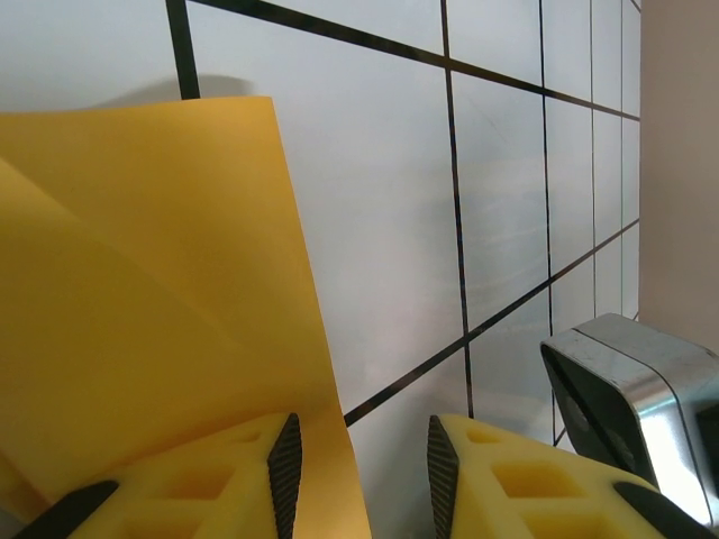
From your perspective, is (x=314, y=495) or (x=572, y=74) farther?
(x=572, y=74)

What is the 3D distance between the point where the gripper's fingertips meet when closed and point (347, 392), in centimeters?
2.6

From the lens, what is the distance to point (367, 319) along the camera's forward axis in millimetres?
125

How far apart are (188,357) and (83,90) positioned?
4.7 centimetres

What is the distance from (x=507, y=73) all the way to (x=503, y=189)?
1.97 inches

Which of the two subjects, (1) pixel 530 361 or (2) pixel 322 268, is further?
(1) pixel 530 361

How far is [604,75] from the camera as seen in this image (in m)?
0.323

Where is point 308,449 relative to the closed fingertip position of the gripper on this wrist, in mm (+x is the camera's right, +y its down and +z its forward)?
(-13, 7, 10)

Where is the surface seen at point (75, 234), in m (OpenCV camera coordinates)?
(-0.042, -0.006, 0.066)

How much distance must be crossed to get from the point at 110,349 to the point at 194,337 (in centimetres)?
1.4

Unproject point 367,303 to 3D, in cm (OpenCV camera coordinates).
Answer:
(0.3, 0.9, 12.4)

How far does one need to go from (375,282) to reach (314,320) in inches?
1.23

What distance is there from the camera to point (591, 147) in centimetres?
30.3

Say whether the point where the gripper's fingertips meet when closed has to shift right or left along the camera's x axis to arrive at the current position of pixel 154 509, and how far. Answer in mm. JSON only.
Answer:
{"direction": "left", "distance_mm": 28}

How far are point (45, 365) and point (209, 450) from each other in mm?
28

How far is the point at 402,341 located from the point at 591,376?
0.053 metres

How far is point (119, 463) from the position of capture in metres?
0.072

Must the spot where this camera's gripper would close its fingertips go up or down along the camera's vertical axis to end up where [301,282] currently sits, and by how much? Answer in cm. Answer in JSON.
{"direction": "up", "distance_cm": 3.2}

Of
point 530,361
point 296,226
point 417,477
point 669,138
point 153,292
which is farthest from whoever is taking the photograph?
point 669,138

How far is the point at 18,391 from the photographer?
62 mm

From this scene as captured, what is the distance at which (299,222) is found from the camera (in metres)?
0.097

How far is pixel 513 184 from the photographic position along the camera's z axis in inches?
7.88

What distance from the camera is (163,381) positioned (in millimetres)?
76

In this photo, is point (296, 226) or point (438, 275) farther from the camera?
point (438, 275)

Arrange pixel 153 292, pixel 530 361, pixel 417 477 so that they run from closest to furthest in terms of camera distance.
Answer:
pixel 153 292
pixel 417 477
pixel 530 361

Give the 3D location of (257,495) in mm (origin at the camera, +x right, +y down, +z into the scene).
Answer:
(-15, 33, 65)

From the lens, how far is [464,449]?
7.4cm
